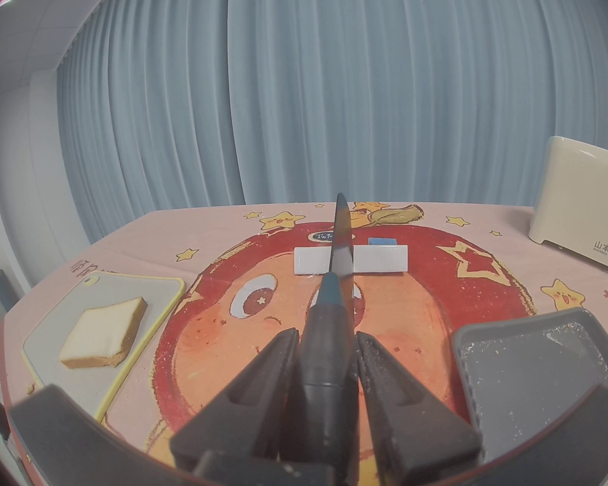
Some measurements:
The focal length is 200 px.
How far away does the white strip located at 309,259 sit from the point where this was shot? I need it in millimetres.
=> It's roughly 204 millimetres from the lens.
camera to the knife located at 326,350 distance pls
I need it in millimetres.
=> The camera is 67 millimetres from the knife located at 326,350.
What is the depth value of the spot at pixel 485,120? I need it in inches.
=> Approximately 21.7 inches.
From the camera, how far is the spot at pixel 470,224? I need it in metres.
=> 0.253 metres or so.
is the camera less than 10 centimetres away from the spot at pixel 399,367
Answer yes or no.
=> Yes
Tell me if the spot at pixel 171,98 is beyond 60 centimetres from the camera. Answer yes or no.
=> Yes
